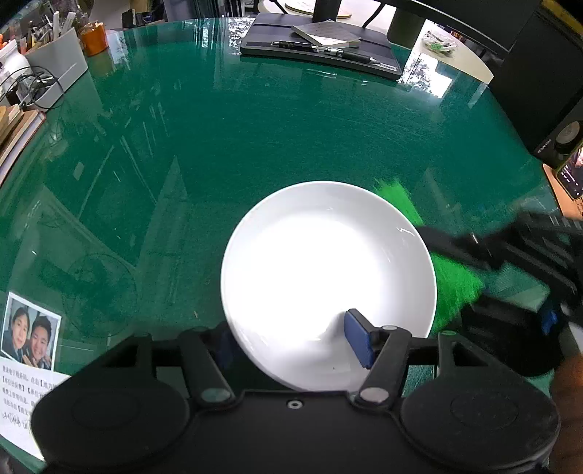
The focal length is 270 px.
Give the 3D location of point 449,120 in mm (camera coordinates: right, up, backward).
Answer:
(207, 178, -293)

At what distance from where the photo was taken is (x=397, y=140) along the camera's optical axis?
0.255 m

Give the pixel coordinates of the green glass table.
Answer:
(204, 146)

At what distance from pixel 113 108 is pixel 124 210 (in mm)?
163

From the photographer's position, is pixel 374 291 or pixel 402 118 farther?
pixel 402 118

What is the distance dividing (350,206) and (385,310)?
0.065 meters

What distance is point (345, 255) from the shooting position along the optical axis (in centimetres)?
15.6

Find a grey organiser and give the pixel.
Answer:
(55,69)

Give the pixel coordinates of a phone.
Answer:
(572,175)

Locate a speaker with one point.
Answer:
[561, 142]

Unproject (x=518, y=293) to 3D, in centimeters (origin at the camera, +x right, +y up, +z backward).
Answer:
(22.7, -4.2, -20.6)

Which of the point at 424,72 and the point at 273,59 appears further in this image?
the point at 424,72

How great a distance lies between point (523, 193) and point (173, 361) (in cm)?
41.7

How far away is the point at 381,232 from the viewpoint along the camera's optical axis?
157 mm

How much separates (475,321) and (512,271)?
0.136 meters

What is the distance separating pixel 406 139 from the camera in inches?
10.18

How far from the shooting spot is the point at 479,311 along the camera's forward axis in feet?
0.449

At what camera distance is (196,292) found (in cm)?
17.4

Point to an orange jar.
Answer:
(94, 38)

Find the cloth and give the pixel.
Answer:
(456, 288)

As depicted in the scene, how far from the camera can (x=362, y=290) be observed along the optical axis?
152mm

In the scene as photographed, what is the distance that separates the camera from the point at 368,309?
15.0 centimetres
